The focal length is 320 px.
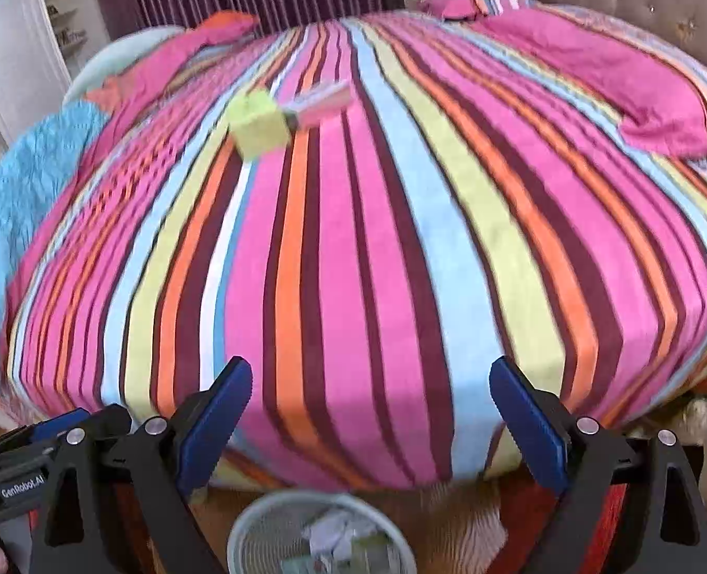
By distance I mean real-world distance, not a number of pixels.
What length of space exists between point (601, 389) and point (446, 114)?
30.6 centimetres

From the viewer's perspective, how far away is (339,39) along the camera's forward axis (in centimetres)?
67.9

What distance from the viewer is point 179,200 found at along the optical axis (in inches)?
12.13

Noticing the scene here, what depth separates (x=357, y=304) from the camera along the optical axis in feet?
0.623

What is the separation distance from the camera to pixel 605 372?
15.0cm

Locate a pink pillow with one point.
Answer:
(643, 101)

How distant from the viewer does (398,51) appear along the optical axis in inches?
19.50

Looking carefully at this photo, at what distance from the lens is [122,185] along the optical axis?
0.387m

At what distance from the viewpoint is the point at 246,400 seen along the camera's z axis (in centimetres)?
10.9

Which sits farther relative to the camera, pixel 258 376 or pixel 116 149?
pixel 116 149

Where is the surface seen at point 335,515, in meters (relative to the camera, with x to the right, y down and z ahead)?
(-0.034, 0.370, 0.421)

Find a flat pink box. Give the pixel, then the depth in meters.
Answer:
(323, 101), 0.322 meters

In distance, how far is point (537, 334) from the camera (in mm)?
161

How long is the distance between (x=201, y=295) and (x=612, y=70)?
2.060 ft

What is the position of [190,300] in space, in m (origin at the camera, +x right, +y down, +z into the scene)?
(-0.122, 0.011, 0.218)

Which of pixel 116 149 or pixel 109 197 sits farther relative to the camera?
pixel 116 149

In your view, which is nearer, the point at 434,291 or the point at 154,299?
the point at 434,291

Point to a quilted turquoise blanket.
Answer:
[19,189]

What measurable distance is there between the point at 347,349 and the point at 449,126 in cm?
24.8

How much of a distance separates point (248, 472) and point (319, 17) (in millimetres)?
3006
